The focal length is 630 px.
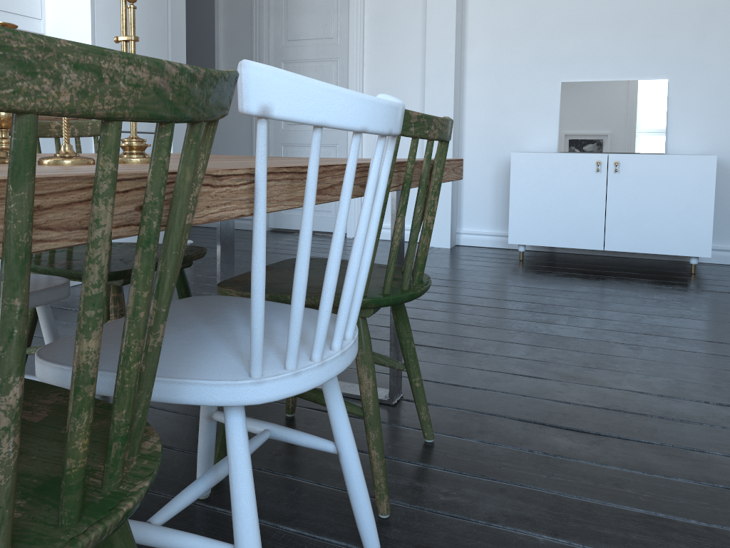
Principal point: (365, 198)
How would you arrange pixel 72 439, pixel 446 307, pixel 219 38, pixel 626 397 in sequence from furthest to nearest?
pixel 219 38 → pixel 446 307 → pixel 626 397 → pixel 72 439

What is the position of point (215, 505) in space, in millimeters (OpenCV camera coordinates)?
(-310, 636, 1304)

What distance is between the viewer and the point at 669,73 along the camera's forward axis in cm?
427

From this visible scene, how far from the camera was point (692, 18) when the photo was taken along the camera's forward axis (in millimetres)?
4196

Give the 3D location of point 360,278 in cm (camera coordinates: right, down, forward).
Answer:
(-1, 12, 98)

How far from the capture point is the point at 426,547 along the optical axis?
118 centimetres

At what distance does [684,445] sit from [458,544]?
0.76 meters

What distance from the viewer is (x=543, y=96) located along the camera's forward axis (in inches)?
181

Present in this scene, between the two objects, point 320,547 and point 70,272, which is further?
point 70,272

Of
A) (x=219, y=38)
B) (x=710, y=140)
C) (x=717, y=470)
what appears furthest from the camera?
(x=219, y=38)

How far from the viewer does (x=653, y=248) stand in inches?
152

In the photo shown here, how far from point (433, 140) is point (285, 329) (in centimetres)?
50

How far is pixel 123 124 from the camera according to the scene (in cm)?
347

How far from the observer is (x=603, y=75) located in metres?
4.43

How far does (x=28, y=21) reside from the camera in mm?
3280

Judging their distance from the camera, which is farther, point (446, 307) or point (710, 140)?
point (710, 140)

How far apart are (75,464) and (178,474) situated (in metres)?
1.05

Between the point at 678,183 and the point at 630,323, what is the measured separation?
144 cm

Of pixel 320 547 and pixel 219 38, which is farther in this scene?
pixel 219 38

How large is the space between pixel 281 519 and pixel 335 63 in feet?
14.4

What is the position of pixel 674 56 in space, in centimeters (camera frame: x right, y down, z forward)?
(210, -96, 425)

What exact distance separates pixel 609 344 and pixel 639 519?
1.21m

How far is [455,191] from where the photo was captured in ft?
15.8
